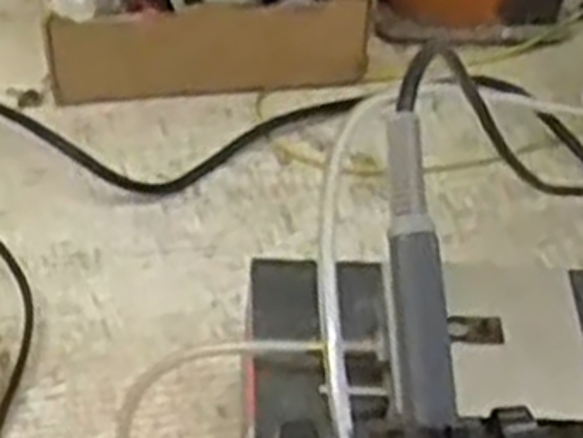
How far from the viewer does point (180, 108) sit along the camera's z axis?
0.605 meters

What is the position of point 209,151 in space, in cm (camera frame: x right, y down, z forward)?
(-4.0, -3.3, 58.7)

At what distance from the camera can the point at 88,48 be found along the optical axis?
56.9 centimetres

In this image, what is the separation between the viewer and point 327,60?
0.599 meters

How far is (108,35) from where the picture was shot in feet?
1.859

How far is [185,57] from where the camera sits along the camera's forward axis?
1.876 ft

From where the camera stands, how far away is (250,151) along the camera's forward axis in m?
0.589

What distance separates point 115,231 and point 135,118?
0.079 metres

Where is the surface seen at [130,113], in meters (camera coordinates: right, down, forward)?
(-0.081, -0.053, 0.600)

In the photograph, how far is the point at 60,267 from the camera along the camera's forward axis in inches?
20.87

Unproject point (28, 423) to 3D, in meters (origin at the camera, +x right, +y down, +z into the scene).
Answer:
(-0.105, 0.081, 0.476)

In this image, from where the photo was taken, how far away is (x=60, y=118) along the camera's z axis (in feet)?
1.954

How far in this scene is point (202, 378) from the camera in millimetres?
500
